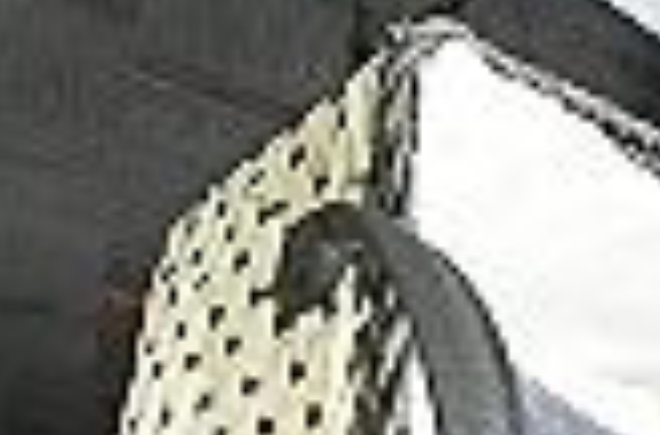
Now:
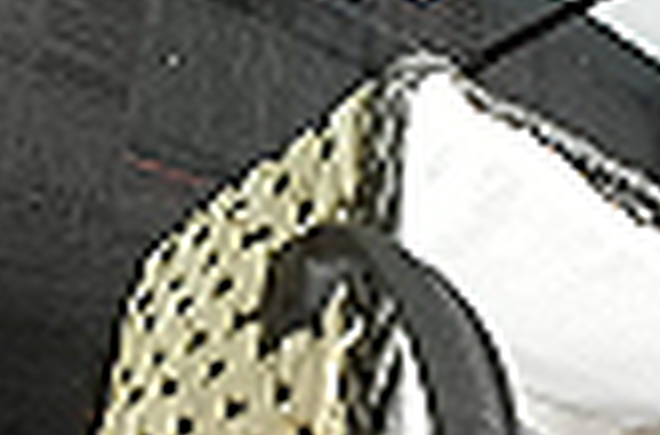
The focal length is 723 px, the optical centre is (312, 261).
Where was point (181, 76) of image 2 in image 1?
[185, 5]
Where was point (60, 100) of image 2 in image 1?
[76, 18]
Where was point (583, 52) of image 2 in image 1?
[565, 10]
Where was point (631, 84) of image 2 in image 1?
[612, 44]
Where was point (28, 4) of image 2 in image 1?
out of view
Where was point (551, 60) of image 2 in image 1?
[532, 14]
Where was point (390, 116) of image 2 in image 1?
moved
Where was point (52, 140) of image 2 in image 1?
[69, 53]
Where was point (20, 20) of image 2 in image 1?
out of view
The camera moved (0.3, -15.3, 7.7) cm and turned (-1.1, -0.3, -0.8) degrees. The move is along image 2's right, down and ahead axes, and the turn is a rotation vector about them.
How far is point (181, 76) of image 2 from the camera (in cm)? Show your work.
In image 1: (185, 5)
Lens distortion: small
Without the rotation = (185, 5) rotated by (1.1, 0.3, 0.8) degrees = (192, -12)
Shift in y = -12 - 76 = -88 px
Pixels from centre = -12 - 261 = -273 px
Depth = (focal length * move down - pixels from centre * move ahead) / shift = (723 * (-15.3) - (-273) * 7.7) / (-88) = (-11061.9 - (-2102.1)) / (-88) = -8959.8 / (-88) = 101.8 cm
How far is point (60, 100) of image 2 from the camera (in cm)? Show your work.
In image 1: (76, 18)
Lens distortion: small
Without the rotation = (76, 18) rotated by (1.1, 0.3, 0.8) degrees = (82, 0)
Shift in y = 0 - 100 = -100 px
Pixels from centre = 0 - 261 = -261 px
Depth = (focal length * move down - pixels from centre * move ahead) / shift = (723 * (-15.3) - (-261) * 7.7) / (-100) = (-11061.9 - (-2009.7)) / (-100) = -9052.2 / (-100) = 90.5 cm
